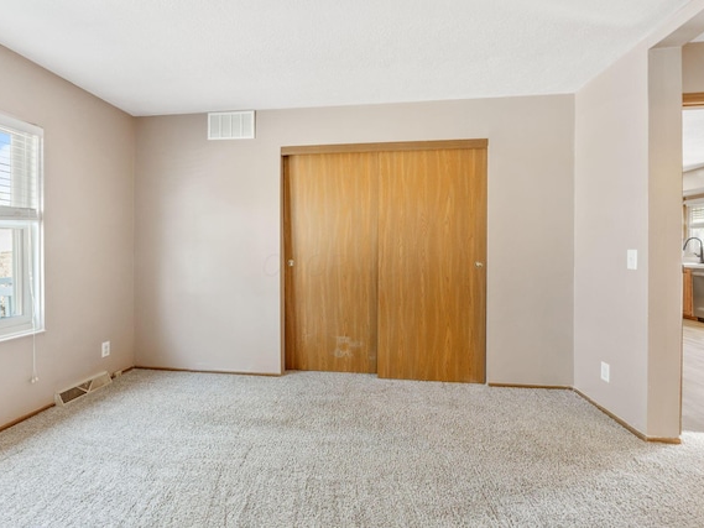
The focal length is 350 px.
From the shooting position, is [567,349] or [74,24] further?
[567,349]

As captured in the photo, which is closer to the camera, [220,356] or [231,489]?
[231,489]

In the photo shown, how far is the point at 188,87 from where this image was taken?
104 inches

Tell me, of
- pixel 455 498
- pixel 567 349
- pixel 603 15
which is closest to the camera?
pixel 455 498

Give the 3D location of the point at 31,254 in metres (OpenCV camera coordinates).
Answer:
(-2.23, -0.07, 2.33)

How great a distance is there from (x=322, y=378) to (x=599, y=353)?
215 centimetres

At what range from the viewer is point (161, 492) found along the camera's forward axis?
1.60 meters

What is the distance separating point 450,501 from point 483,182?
2.34 meters

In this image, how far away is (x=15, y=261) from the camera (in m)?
2.27

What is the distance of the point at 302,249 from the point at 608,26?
8.44 ft

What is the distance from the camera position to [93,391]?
2707 mm

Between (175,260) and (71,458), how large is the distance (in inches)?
69.5

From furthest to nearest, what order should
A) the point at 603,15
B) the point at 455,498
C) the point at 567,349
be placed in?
1. the point at 567,349
2. the point at 603,15
3. the point at 455,498

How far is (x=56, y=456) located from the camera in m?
1.85

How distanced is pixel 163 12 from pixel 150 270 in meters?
2.21

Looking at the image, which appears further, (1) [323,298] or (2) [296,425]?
(1) [323,298]

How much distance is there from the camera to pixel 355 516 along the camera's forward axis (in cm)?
149

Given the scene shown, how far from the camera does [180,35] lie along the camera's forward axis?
78.5 inches

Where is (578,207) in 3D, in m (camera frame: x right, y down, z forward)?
(1.79, -0.45, 2.81)

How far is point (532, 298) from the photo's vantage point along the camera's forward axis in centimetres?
292

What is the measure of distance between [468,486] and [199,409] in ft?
5.95

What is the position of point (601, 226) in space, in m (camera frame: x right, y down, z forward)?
(1.78, -0.27, 2.54)

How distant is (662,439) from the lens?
212cm
